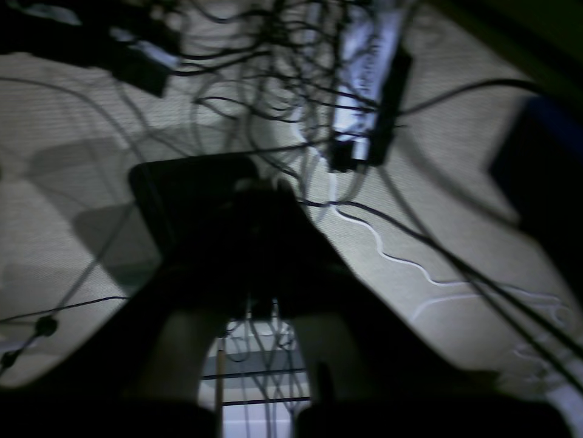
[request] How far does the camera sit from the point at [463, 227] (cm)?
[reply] approx. 93.6 cm
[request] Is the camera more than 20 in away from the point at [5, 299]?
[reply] yes
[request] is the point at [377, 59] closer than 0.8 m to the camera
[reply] yes
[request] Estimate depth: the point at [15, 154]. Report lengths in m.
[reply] approx. 0.713 m
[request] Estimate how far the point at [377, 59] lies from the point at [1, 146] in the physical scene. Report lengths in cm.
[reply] approx. 82.9 cm
